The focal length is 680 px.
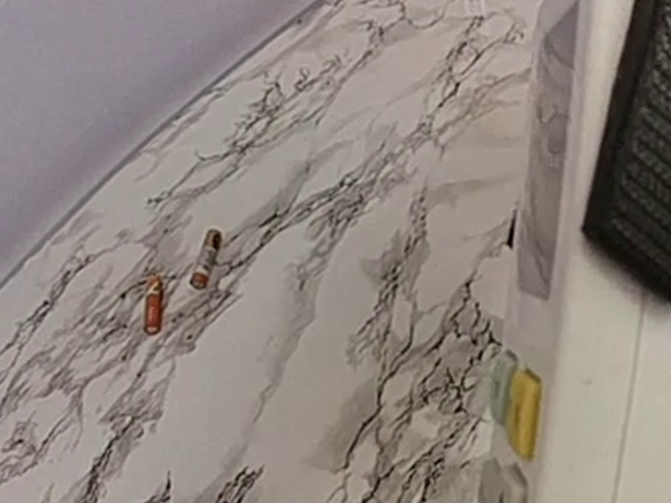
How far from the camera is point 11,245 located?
570 mm

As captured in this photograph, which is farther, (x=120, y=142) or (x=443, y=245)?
(x=120, y=142)

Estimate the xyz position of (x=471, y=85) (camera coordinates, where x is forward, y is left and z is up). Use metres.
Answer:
(0.483, -0.096, 0.122)

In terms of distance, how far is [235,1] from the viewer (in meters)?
0.635

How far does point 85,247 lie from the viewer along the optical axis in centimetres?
52.1

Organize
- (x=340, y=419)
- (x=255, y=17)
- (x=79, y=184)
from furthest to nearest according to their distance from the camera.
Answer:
(x=255, y=17)
(x=79, y=184)
(x=340, y=419)

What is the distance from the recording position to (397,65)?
0.533 m

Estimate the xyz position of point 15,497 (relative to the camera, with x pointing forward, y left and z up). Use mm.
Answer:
(387, 211, -147)

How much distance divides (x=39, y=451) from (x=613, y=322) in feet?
1.376

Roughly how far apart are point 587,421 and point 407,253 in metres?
0.329

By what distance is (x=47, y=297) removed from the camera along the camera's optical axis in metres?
0.500

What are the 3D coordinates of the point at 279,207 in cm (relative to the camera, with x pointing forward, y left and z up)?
(46.4, 3.8, 3.0)

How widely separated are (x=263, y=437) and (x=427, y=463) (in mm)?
92

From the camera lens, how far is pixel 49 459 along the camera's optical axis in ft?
1.298

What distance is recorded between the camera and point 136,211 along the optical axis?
1.723 feet

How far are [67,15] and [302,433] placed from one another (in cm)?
40.8

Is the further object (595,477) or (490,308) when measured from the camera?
(490,308)

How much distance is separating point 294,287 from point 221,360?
0.200ft

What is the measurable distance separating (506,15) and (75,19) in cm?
35.9

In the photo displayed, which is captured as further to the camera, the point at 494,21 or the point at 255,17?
the point at 255,17

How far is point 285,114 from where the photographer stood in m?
0.537

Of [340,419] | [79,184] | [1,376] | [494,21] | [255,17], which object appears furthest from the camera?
[255,17]

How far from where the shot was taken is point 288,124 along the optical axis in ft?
1.727
